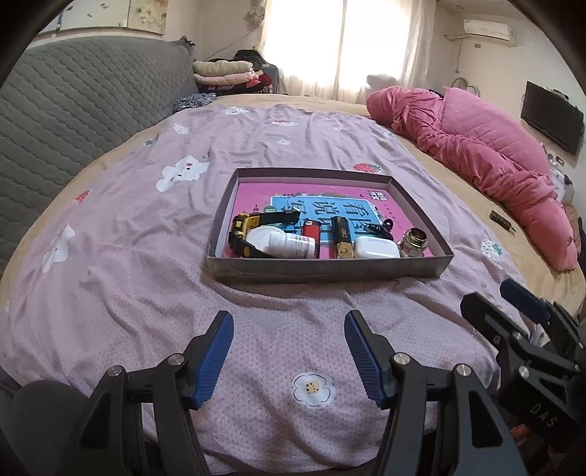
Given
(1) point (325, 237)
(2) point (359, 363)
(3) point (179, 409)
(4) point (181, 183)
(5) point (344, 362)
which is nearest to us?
(3) point (179, 409)

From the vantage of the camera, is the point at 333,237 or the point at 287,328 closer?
the point at 287,328

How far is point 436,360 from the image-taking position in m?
0.178

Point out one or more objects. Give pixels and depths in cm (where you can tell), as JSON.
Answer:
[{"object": "pink book", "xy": [256, 198], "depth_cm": 35.2}, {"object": "grey tray", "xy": [322, 273], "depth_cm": 23.6}, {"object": "bed", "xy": [121, 256], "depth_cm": 24.1}, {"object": "white bottle", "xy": [284, 242], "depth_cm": 22.8}, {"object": "red lighter", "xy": [311, 231]}, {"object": "metal fitting", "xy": [414, 242], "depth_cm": 25.4}]

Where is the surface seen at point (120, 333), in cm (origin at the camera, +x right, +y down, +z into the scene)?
(-17.5, 8.0, 17.2)

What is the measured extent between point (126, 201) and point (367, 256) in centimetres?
40.6

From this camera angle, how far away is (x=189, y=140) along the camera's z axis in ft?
1.785

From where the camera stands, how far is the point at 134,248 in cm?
25.7

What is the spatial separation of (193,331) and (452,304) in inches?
11.86

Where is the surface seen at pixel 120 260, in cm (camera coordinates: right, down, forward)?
(-22.5, 0.6, 23.6)

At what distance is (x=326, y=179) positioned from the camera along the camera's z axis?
1.297 ft

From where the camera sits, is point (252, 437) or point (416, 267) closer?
point (252, 437)

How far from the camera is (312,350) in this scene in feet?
0.626

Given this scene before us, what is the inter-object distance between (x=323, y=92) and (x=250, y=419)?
3.018 m

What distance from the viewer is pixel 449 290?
24.4 centimetres

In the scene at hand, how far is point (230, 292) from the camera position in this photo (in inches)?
8.70

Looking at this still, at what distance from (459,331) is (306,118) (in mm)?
858

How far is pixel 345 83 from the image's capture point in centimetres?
210.2
